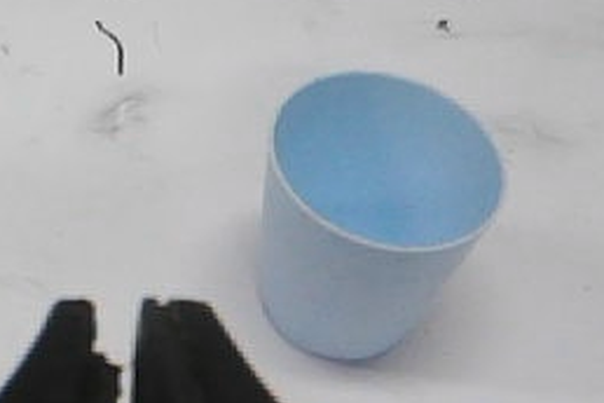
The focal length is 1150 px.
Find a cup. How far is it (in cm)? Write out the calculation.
Pixel: (385, 176)
Opposite edges: (359, 359), (399, 78)
Span in the image = √((399 − 359)² + (359 − 78)²) = 284 px
True span ≈ 9.9 cm
Distance from the camera = focal length × true span ÷ span in the image = 1150 × 9.9 ÷ 284 = 40.1 cm
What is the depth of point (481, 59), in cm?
52.3
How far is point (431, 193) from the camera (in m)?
0.408
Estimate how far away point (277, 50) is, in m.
0.514
